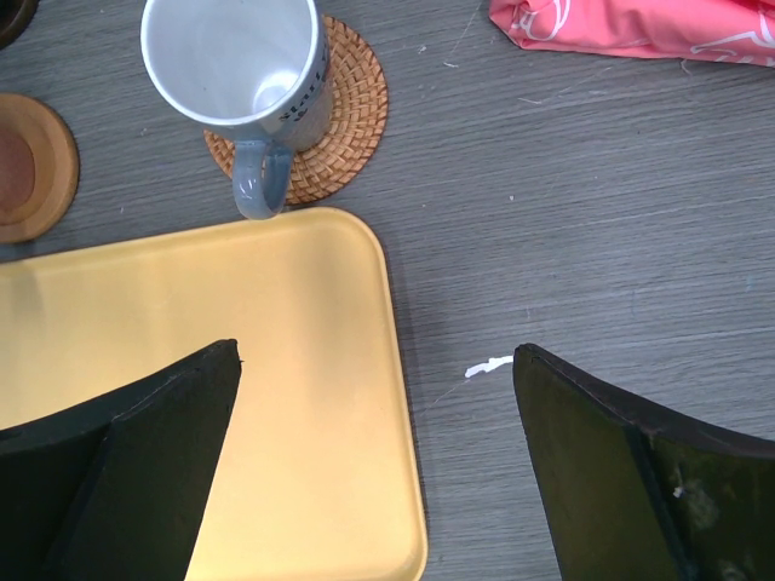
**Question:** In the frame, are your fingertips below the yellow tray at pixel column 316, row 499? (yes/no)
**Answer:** no

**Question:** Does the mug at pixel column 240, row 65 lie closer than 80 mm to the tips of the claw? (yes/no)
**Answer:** no

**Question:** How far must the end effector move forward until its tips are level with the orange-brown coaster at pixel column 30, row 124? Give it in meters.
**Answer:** 0.177

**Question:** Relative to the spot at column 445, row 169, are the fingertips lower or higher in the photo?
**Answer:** lower

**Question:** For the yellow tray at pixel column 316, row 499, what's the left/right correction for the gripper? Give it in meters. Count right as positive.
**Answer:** -0.035

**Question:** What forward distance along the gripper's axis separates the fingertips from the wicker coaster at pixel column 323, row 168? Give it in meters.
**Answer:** 0.142

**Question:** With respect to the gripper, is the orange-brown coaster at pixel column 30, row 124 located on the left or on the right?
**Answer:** left

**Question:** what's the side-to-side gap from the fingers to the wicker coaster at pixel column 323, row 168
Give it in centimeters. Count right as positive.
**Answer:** -3.0

